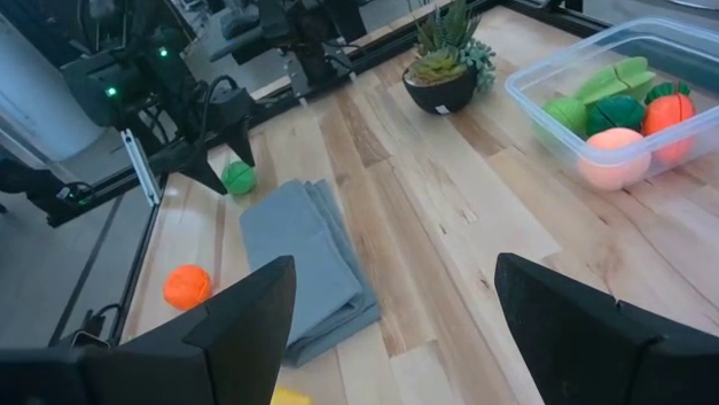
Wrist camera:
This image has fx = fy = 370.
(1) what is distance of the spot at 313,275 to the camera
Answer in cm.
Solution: ~37.5 centimeters.
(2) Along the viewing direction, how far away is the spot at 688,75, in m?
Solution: ~0.375 meters.
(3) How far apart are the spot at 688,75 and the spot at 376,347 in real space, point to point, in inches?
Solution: ~16.3 inches.
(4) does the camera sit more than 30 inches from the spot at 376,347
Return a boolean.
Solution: False
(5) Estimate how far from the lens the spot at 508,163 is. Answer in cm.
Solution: ~41.6 centimeters.
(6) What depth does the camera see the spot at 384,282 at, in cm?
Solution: ~37.0 centimeters.
